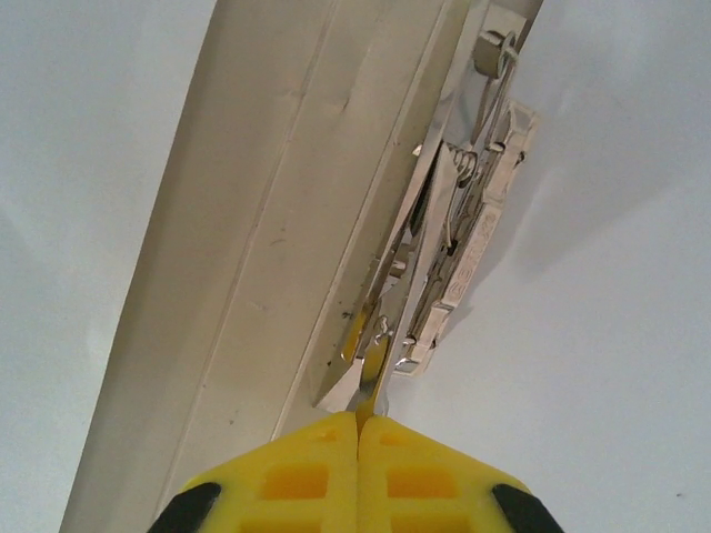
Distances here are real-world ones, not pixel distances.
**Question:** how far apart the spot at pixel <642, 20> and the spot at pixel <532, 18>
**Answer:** 0.030 m.

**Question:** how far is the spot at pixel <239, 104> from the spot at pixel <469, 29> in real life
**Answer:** 0.050 m.

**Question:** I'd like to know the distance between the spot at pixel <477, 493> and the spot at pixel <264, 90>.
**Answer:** 0.077 m.

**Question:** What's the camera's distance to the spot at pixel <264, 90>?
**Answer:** 0.082 m.

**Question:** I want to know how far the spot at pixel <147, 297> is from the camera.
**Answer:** 0.087 m.

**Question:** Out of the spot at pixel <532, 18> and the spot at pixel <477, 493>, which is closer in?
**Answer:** The spot at pixel <477, 493>.

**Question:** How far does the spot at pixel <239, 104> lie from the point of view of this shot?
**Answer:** 0.082 m.

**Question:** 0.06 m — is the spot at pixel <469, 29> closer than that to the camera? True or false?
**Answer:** False.

